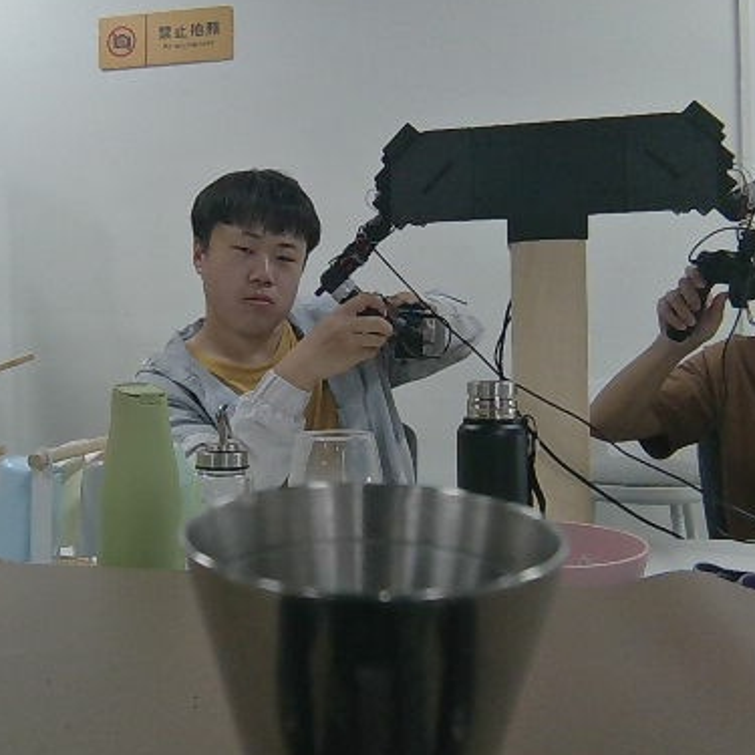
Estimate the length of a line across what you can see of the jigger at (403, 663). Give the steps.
Real size: about 7.1 cm
Endpoints: (220, 663), (528, 663)
Apparent size = 528 - 220 = 308 px
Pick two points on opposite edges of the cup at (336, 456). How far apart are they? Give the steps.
Real size: about 6.6 cm
Endpoints: (292, 458), (376, 456)
Apparent size = sqrt((376 - 292)^2 + (458 - 456)^2) = 84 px
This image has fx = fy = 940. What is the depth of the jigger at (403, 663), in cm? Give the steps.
Distance = focal length * real size / apparent size = 940 * 7.1 / 308 = 21.7 cm
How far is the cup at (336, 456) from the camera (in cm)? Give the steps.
Distance = focal length * real size / apparent size = 940 * 6.6 / 84 = 73.9 cm
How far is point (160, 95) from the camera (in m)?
2.66
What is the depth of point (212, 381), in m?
1.52
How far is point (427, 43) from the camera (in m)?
2.52
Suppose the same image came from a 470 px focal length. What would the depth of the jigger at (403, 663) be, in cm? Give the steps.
Distance = focal length * real size / apparent size = 470 * 7.1 / 308 = 10.8 cm
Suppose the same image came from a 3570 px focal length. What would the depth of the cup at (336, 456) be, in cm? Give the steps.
Distance = focal length * real size / apparent size = 3570 * 6.6 / 84 = 280.5 cm
